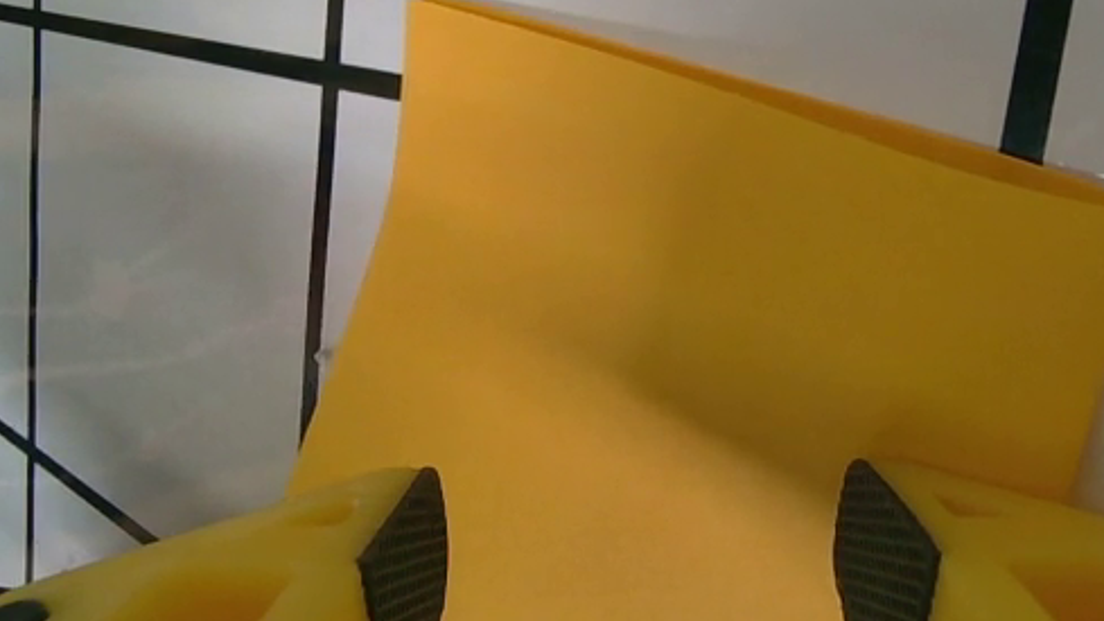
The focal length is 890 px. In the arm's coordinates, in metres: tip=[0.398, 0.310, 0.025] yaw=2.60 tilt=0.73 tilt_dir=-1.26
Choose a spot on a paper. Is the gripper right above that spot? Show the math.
Paper: pixel (669, 287)
Going straight down, the gripper lands at: (706, 477)
Gap right in the image ≈ -0.004 m
Gap up in the image ≈ 0.022 m
Image right, in the arm's axes = (cos(yaw), sin(yaw)) = (cos(2.60), sin(2.60)) = (-0.857, 0.516)
Image up, in the arm's axes = (-sin(yaw), cos(yaw)) = (-0.516, -0.857)
Move = gap right × image right + gap up × image up = -0.004 × (-0.857, 0.516) + 0.022 × (-0.516, -0.857) = (-0.008, -0.021) m
Goal = tip + move = (0.398, 0.310) + (-0.008, -0.021) = (0.390, 0.289) m
Distance to move = √((-0.008)² + (-0.021)²) = 0.022 m
Lined up (within 0.02 m)? 0.022 ≥ 0.02, so no
